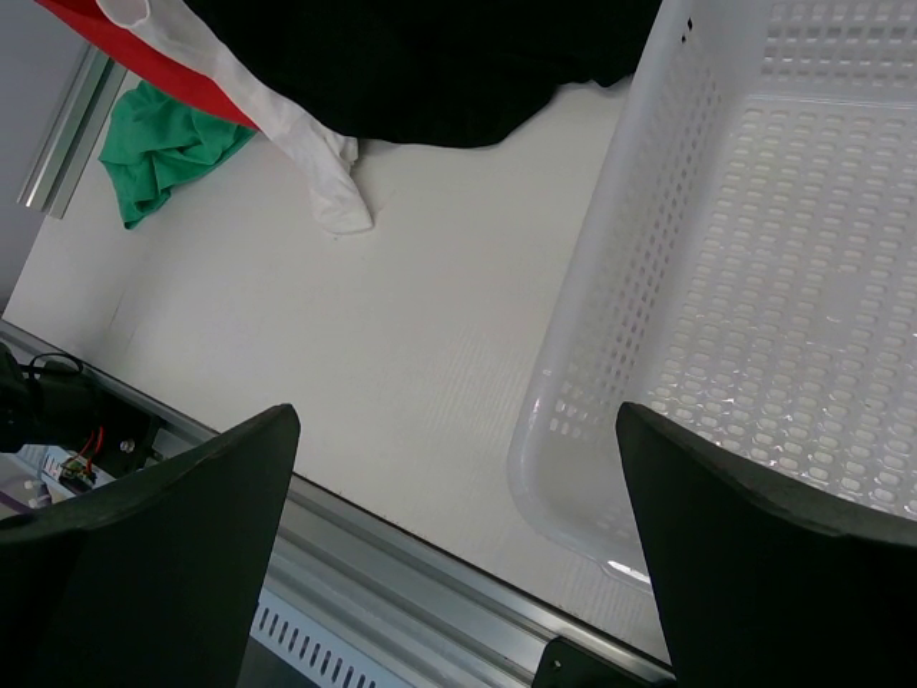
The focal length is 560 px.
Q: Is the arm lined up on the black cloth at pixel (434, 72), give or take 3.9 cm?
A: No.
Q: Relative to the gripper, how far over to the left or right is the white basket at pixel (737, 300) in cm?
A: Right: 17.8 cm.
Q: Still short of the white basket after the jaws advance 10 cm straight ahead?
A: Yes.
